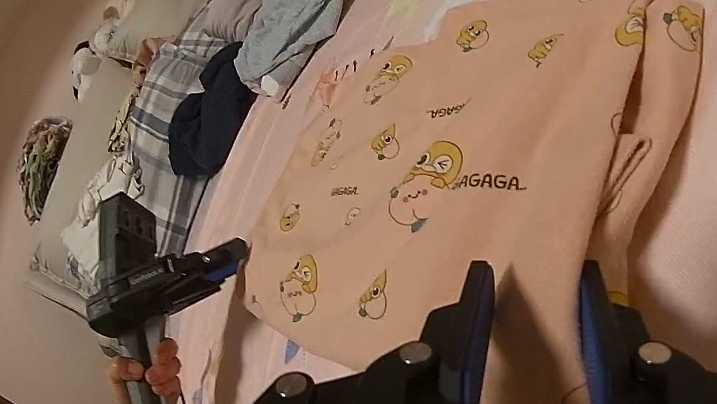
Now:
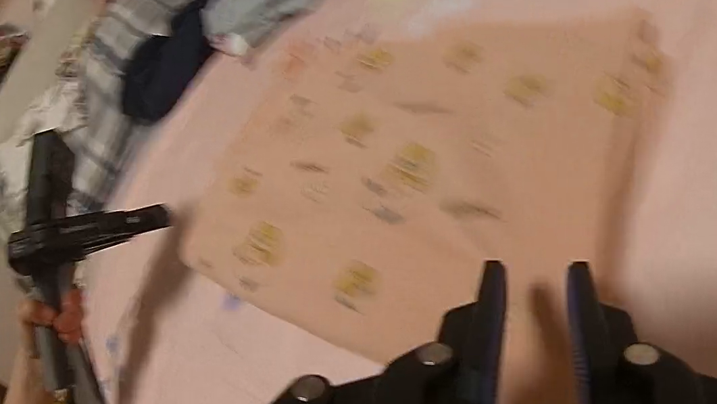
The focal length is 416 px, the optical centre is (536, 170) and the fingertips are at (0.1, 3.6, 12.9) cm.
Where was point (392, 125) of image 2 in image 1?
[415, 129]
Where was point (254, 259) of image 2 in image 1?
[299, 292]
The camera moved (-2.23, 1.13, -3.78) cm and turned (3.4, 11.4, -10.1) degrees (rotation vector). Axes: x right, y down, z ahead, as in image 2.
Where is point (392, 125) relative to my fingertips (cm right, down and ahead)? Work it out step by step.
Match in image 1: (415, 129)
Lens distortion: small
Corrected for the turn = (415, 129) rotated by (-3.4, -11.4, 10.1) degrees = (328, 122)
Shift in x = 328 - 392 = -64 px
Pixels from centre = 328 - 536 = -208 px
Depth = (focal length * move right - pixels from centre * move ahead) / shift = (416 * (-2.23) - (-208) * (-3.78)) / (-64) = (-927.68 - 786.24) / (-64) = -1713.92 / (-64) = 26.8 cm
Right of the camera ≈ -9.7 cm
Down from the camera ≈ -3.0 cm
Offset = (right, down, depth) - fingertips = (-9.7, -3.0, 26.8) - (0.1, 3.6, 12.9) = (-9.8, -6.6, 13.9) cm
Between the fingers? no
